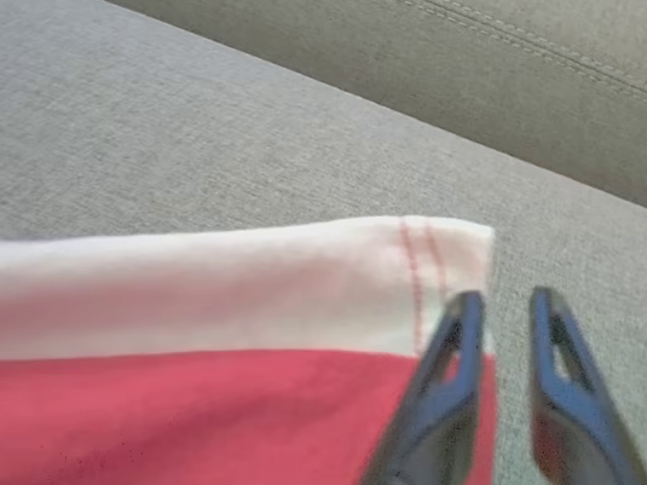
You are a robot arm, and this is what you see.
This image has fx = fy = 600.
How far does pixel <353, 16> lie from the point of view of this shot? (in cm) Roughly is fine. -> 37 centimetres
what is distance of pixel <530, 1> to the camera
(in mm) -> 332 millimetres
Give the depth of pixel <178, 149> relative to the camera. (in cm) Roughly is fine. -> 22 centimetres
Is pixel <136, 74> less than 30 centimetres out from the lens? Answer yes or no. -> yes
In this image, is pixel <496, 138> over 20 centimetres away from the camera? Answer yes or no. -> yes
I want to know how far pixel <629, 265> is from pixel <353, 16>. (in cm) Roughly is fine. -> 25 centimetres
